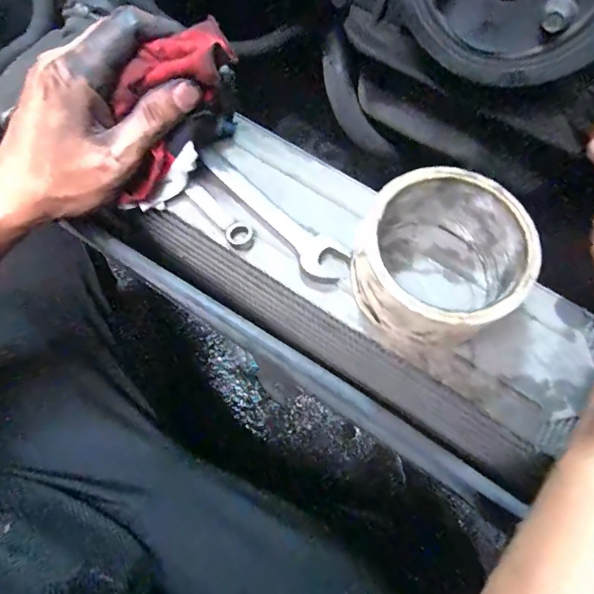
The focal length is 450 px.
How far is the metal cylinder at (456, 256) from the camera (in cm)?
25.5
